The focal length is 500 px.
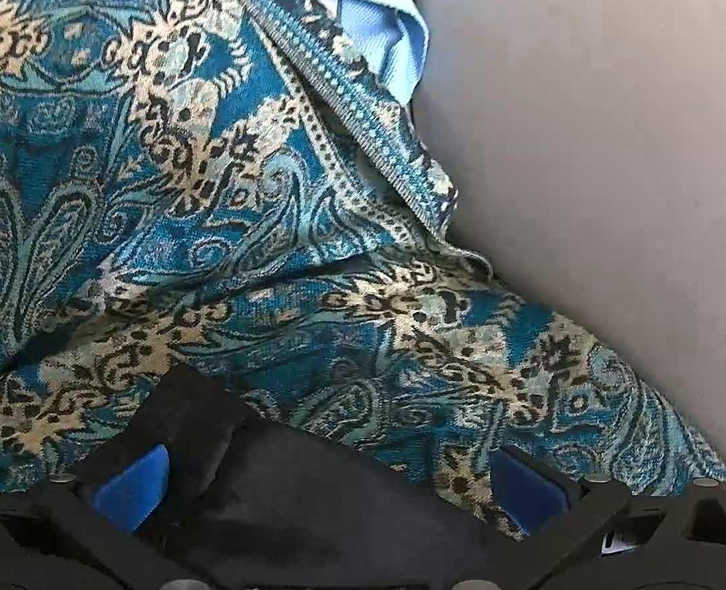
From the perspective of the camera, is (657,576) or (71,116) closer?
(657,576)

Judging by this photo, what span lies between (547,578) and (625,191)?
0.167 m

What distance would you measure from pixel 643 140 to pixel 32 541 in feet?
0.750

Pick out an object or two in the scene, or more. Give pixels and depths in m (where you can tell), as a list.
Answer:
- teal paisley throw [70,189]: 0.173 m
- pale blue garment [383,36]: 0.233 m
- dark pants [283,508]

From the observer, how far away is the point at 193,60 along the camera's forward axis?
0.646 feet

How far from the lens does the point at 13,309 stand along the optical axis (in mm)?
162

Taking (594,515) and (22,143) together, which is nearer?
(594,515)

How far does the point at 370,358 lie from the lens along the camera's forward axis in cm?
19.2

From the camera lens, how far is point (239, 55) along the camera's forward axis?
20.9 cm

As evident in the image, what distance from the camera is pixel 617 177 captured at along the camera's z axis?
18.2 centimetres

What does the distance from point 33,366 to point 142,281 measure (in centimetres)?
5.9

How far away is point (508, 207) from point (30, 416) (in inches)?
8.98

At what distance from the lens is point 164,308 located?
0.197 meters

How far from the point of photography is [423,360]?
7.85 inches

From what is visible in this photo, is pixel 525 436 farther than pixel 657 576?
Yes

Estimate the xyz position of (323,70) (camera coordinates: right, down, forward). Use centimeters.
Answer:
(-1.7, -10.4, 21.4)

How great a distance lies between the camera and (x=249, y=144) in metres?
0.213

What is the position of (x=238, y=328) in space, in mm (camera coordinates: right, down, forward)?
(-50, 13, 197)
